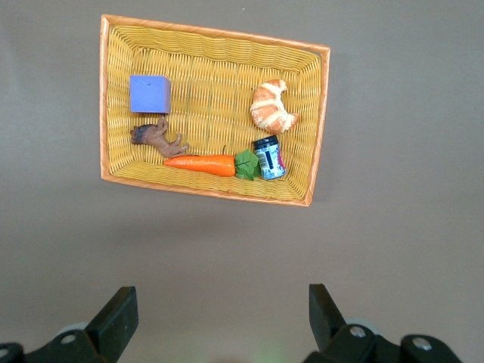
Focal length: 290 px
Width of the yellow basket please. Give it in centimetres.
39.4
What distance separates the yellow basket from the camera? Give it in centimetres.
52.6
